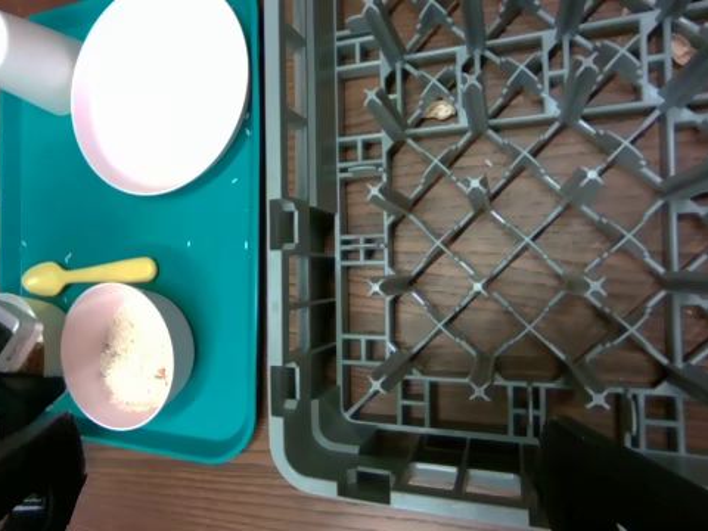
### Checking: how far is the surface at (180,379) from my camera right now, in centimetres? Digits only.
37.1

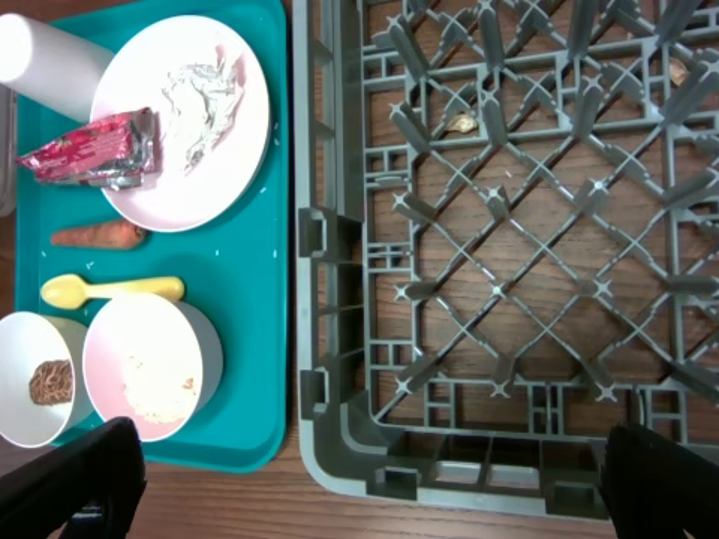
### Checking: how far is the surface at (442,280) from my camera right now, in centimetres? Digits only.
34.9

